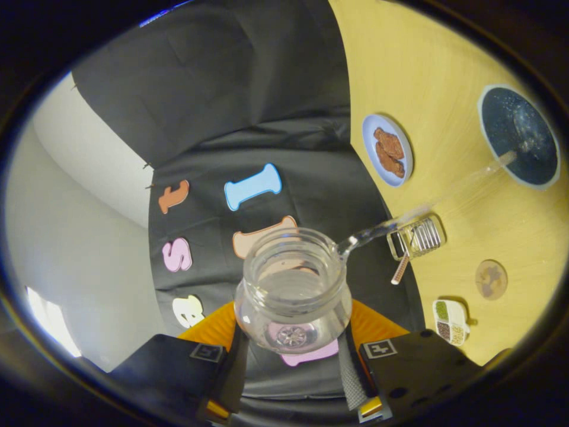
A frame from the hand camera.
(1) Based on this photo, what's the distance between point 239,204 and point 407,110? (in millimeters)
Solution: That's roughly 786 mm.
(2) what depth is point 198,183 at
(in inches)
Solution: Somewhere near 41.8 in.
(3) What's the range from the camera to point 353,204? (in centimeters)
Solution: Roughly 70.5 cm.
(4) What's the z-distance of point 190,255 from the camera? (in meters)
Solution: Around 0.878 m.
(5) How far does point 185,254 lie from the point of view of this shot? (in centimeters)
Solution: I'd say 89.2 cm.
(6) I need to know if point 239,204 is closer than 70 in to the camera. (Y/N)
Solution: Y
